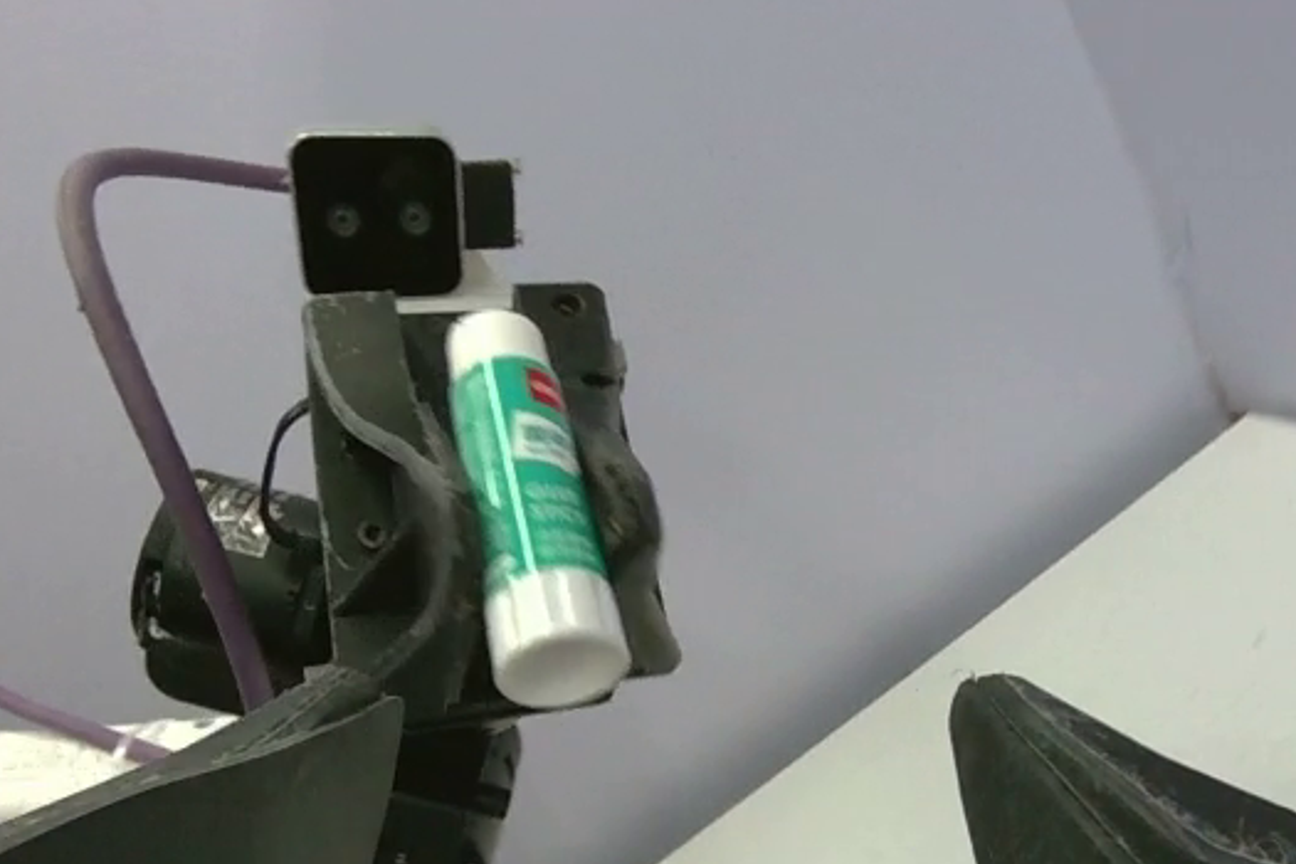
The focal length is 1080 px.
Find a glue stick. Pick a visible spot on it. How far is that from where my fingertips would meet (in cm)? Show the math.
Where the fingertips would meet: pixel (668, 700), depth ≈ 14.9 cm
Glue stick: pixel (556, 633), depth ≈ 15.3 cm
Ahead = object depth - fingertip depth = 15.3 - 14.9 = 0.4 cm
Right of the fingertips ≈ -1.6 cm
Down from the fingertips ≈ -0.9 cm
Straight-line distance = sqrt(ahead^2 + right^2 + down^2) = sqrt(0.4^2 + (-1.6)^2 + (-0.9)^2) = 1.9 cm
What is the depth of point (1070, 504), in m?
0.876
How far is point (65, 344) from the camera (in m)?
0.620
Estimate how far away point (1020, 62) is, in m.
0.752
